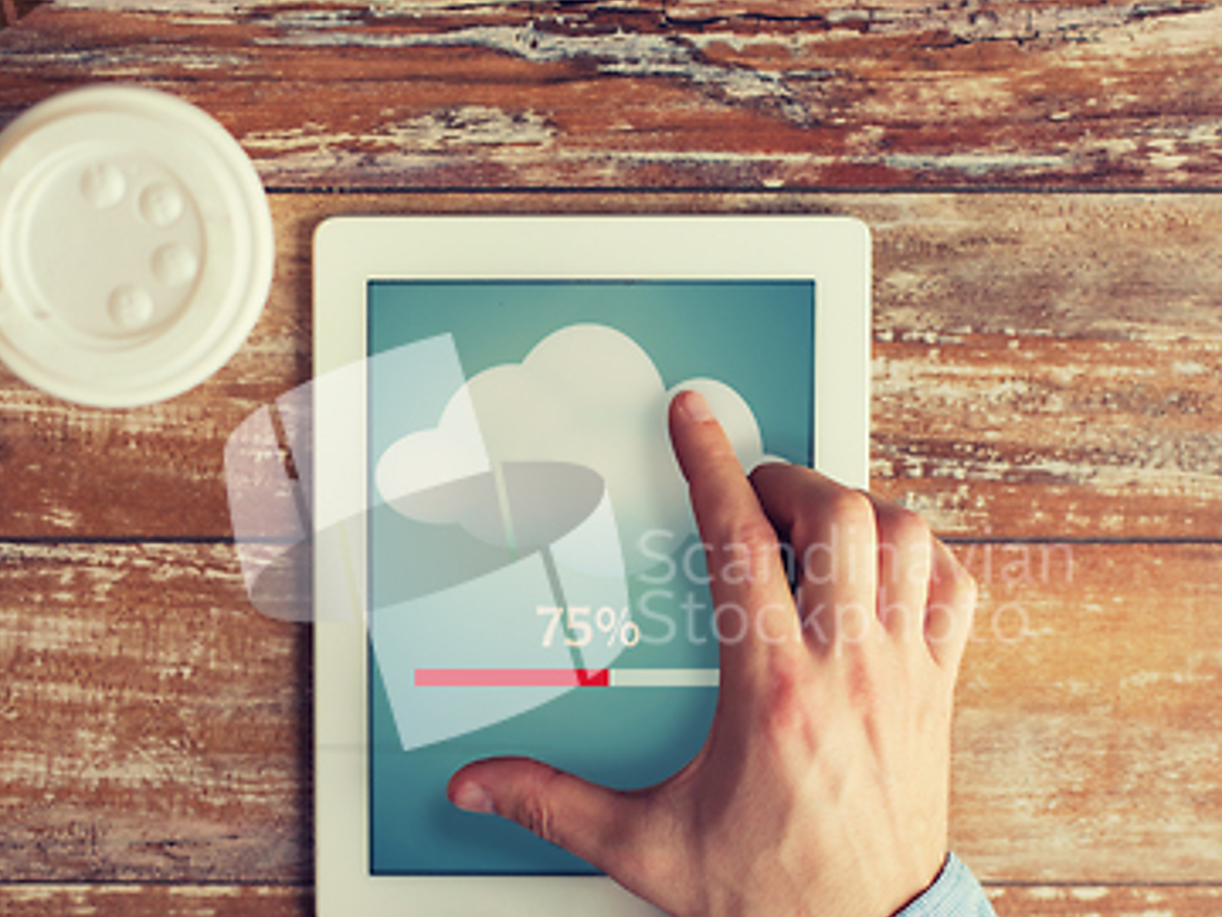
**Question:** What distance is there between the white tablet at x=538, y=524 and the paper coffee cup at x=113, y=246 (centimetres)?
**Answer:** roughly 15.1 centimeters

